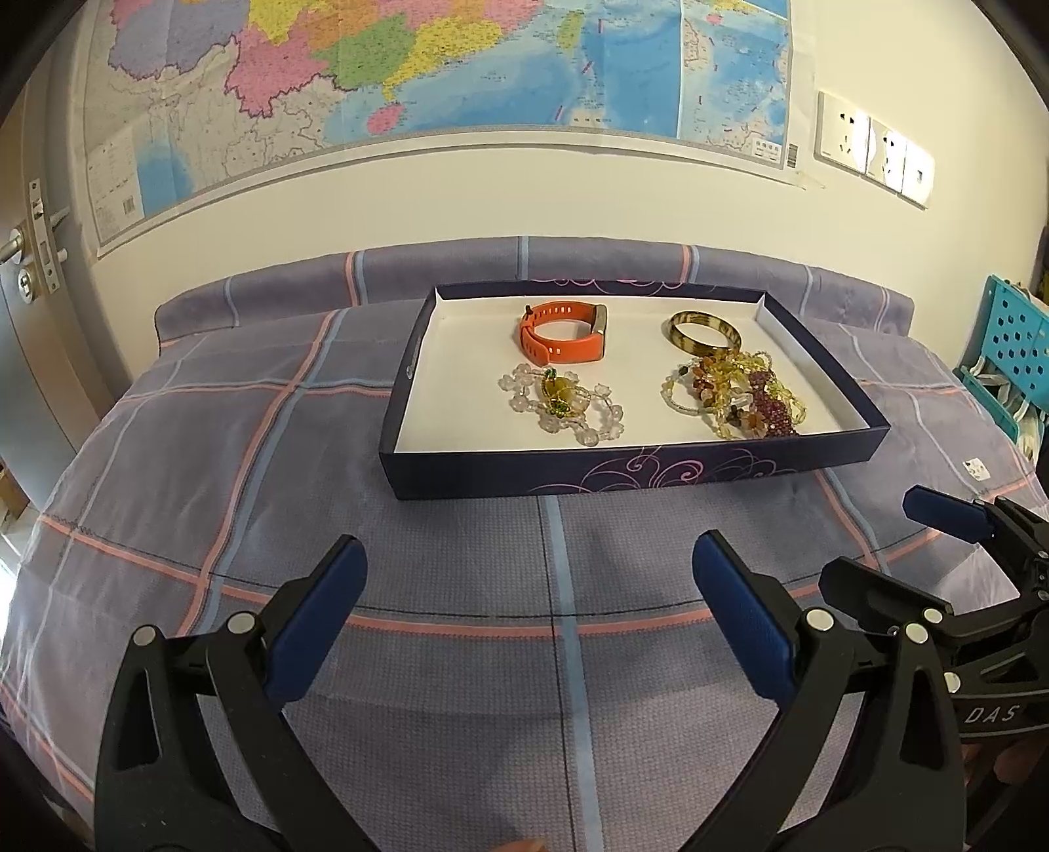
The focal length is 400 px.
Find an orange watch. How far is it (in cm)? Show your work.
Pixel: (541, 350)
Edge pixels: (519, 336), (605, 329)
Size in pixels = √((605 - 519)² + (336 - 329)²) = 86 px
True size ≈ 5.8 cm
Distance = focal length · true size / size in pixels = 400 · 5.8 / 86 = 27.0 cm
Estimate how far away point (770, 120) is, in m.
0.27
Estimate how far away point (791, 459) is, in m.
0.18
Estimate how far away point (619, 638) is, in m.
0.14
